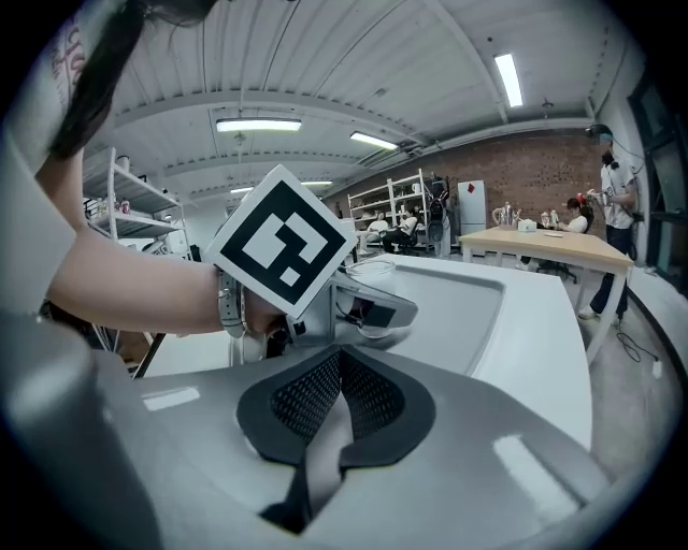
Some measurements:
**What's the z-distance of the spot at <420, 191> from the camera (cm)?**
318 cm

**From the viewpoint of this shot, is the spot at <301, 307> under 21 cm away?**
yep

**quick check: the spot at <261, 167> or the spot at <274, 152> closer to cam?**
the spot at <274, 152>

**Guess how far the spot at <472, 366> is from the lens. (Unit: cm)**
10 cm

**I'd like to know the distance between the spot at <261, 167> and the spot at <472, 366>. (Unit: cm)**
458 cm

